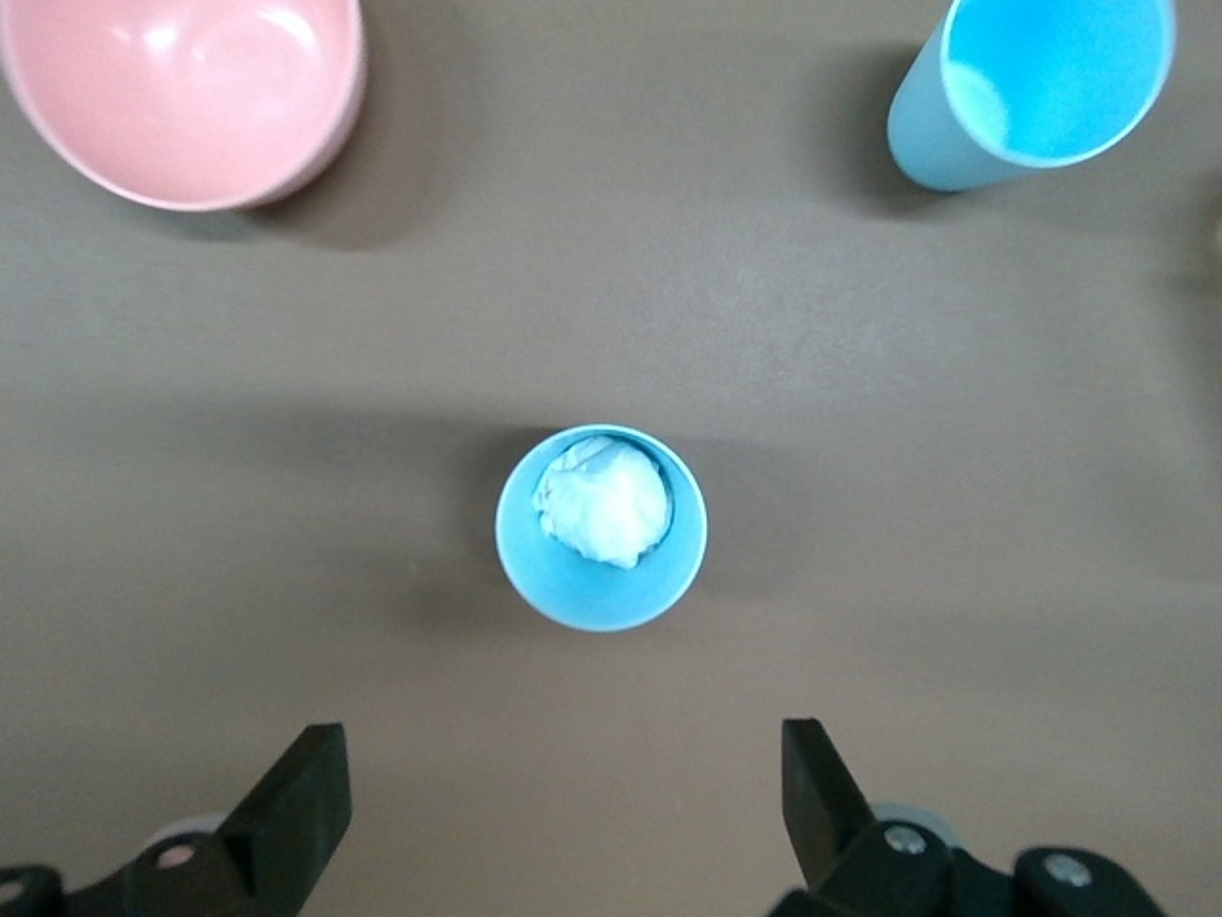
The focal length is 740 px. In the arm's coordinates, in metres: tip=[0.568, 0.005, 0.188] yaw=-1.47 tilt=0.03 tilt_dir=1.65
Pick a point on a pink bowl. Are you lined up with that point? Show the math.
Pink bowl: at (188, 104)
Spot straight below the gripper: (596, 555)
Offset right in the image ≈ -0.172 m
Offset up in the image ≈ 0.197 m
Image right, in the arm's axes = (cos(yaw), sin(yaw)) = (cos(-1.47), sin(-1.47)) = (0.101, -0.995)
Image up, in the arm's axes = (-sin(yaw), cos(yaw)) = (0.995, 0.101)
Move = offset right × image right + offset up × image up = -0.172 × (0.101, -0.995) + 0.197 × (0.995, 0.101) = (0.179, 0.191) m
Goal = tip + move = (0.568, 0.005) + (0.179, 0.191) = (0.747, 0.196) m
Length of the move = √(0.179² + 0.191²) = 0.262 m
Lined up (within 0.02 m)? 0.262 ≥ 0.02, so no
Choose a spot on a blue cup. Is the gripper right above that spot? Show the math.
Blue cup: at (1020, 86)
Spot straight below the gripper: (596, 555)
Offset right in the image ≈ 0.182 m
Offset up in the image ≈ 0.197 m
Image right, in the arm's axes = (cos(yaw), sin(yaw)) = (cos(-1.47), sin(-1.47)) = (0.101, -0.995)
Image up, in the arm's axes = (-sin(yaw), cos(yaw)) = (0.995, 0.101)
Move = offset right × image right + offset up × image up = 0.182 × (0.101, -0.995) + 0.197 × (0.995, 0.101) = (0.214, -0.161) m
Goal = tip + move = (0.568, 0.005) + (0.214, -0.161) = (0.782, -0.156) m
Length of the move = √(0.214² + (-0.161)²) = 0.268 m
Lined up (within 0.02 m)? 0.268 ≥ 0.02, so no
